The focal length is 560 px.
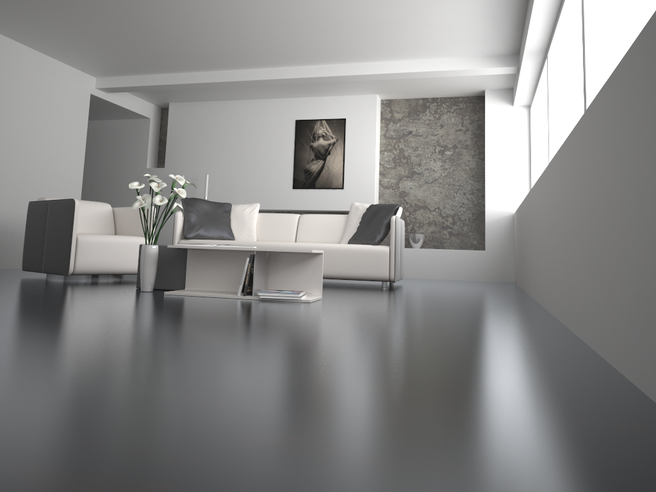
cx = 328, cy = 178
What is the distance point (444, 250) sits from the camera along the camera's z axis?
7335 millimetres

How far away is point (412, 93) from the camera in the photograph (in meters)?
7.77

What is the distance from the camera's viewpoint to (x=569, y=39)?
5042mm

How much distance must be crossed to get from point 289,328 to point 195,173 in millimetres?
6490

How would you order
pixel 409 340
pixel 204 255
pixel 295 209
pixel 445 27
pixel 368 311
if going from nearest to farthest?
pixel 409 340 → pixel 368 311 → pixel 204 255 → pixel 445 27 → pixel 295 209

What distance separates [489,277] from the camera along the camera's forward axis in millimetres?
7145

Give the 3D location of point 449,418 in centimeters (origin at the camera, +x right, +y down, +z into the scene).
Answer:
(23, 46, 109)

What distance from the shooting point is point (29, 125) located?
21.1 ft

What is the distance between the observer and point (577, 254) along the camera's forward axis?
7.61 feet

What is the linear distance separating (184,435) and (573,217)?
198 cm

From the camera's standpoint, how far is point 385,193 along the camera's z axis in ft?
26.0

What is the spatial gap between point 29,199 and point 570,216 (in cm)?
596

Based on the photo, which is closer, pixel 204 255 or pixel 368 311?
pixel 368 311

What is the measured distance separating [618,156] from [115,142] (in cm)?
841

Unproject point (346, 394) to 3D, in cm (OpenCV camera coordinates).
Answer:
(4, 48, 124)

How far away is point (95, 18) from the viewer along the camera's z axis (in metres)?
5.55

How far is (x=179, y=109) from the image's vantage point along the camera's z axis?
28.4 ft

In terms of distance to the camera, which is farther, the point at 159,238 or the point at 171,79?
the point at 159,238

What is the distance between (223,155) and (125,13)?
323 centimetres

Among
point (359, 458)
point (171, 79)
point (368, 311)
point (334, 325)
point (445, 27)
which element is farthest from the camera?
point (171, 79)

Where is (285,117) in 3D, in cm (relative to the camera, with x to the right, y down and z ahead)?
(-62, -88, 818)

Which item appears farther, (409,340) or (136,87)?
(136,87)

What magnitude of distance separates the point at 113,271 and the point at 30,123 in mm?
2757
